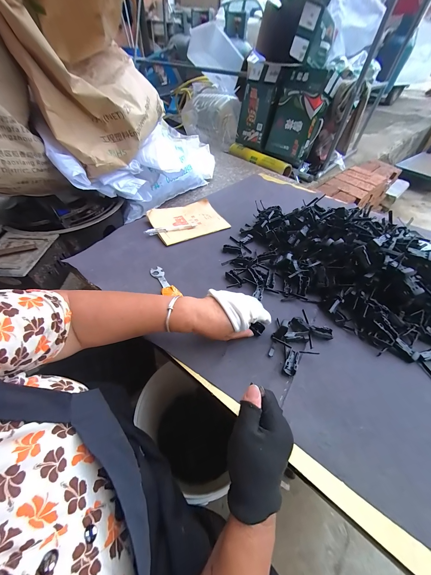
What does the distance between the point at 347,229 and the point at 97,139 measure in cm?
63.3

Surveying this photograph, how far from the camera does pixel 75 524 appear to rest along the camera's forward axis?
7.29 inches

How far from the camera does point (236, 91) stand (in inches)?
54.03

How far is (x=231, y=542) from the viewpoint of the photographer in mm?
200

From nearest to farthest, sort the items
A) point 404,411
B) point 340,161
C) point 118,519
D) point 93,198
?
point 118,519 < point 404,411 < point 93,198 < point 340,161

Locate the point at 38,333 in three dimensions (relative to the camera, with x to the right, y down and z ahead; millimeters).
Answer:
(-202, 52, 241)

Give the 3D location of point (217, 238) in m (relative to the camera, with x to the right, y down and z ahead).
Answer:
(0.006, -0.141, 0.601)

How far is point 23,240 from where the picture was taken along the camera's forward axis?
0.51 metres

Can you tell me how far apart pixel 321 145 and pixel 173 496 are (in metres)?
1.64

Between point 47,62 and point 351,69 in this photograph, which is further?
point 351,69

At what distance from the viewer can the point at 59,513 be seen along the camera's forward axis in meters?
0.18

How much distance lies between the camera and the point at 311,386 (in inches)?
13.57

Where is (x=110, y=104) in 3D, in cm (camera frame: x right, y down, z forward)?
(-23.0, -40.3, 46.4)

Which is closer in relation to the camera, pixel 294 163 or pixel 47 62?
pixel 47 62

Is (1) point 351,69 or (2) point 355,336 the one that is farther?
(1) point 351,69

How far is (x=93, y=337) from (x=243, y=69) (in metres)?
1.64

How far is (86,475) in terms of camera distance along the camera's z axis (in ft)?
0.71

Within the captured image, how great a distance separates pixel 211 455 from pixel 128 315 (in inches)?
20.17

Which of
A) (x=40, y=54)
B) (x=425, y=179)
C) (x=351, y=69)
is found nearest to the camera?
(x=40, y=54)

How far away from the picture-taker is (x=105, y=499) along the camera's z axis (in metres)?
0.22

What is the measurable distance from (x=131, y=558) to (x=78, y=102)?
0.73m

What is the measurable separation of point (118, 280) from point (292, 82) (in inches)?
49.91

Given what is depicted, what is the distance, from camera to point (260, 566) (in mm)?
194
